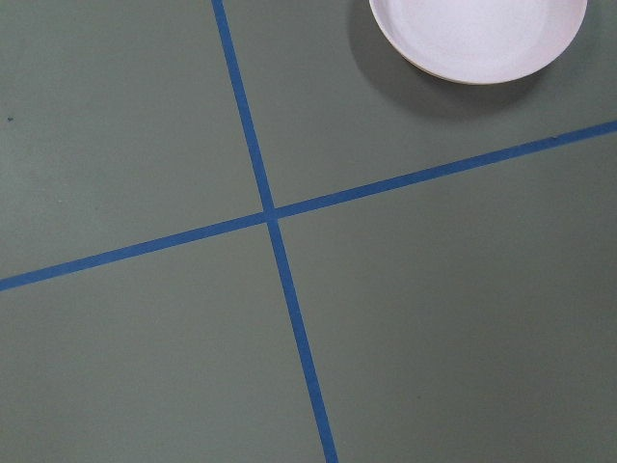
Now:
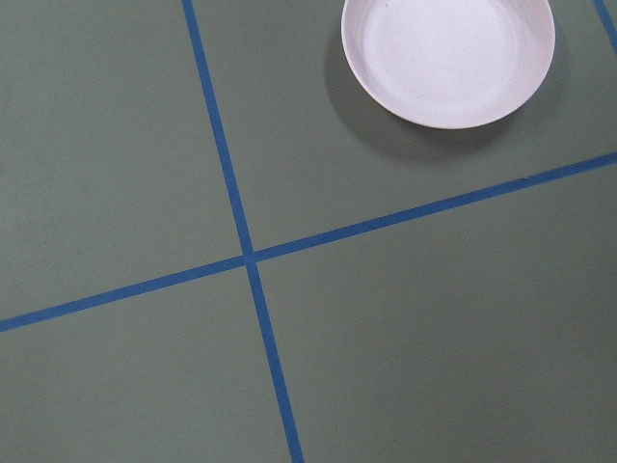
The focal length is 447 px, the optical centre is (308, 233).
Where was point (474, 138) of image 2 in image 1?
[502, 96]
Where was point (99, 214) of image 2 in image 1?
[117, 169]
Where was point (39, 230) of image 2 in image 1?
[55, 184]
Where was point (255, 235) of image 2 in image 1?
[277, 192]
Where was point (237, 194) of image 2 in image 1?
[258, 150]
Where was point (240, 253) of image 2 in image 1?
[261, 209]
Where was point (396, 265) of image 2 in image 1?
[421, 224]
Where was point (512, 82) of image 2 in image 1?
[542, 38]
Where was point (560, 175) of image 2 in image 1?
[589, 134]
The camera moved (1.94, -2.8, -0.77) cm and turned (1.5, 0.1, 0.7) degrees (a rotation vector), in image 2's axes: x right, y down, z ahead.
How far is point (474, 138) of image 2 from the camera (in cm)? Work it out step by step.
Same point in image 1: (502, 96)
Lens distortion: small
Without the rotation = (502, 96) rotated by (-1.5, -0.1, -0.7) degrees = (498, 106)
Disparity in y = 106 − 138 = -32 px
Pixels from centre = 106 − 233 = -127 px
Depth = (focal length × move down − pixels from centre × move ahead) ÷ disparity = (447 × (-2.8) − (-127) × (-0.77)) ÷ (-32) = (-1251.6 − 97.79) ÷ (-32) = -1349.39 ÷ (-32) = 42.2 cm
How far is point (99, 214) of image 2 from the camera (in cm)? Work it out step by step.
Same point in image 1: (117, 169)
Lens distortion: small
Without the rotation = (117, 169) rotated by (-1.5, -0.1, -0.7) degrees = (116, 183)
Disparity in y = 183 − 214 = -31 px
Pixels from centre = 183 − 233 = -50 px
Depth = (focal length × move down − pixels from centre × move ahead) ÷ disparity = (447 × (-2.8) − (-50) × (-0.77)) ÷ (-31) = (-1251.6 − 38.5) ÷ (-31) = -1290.1 ÷ (-31) = 41.6 cm
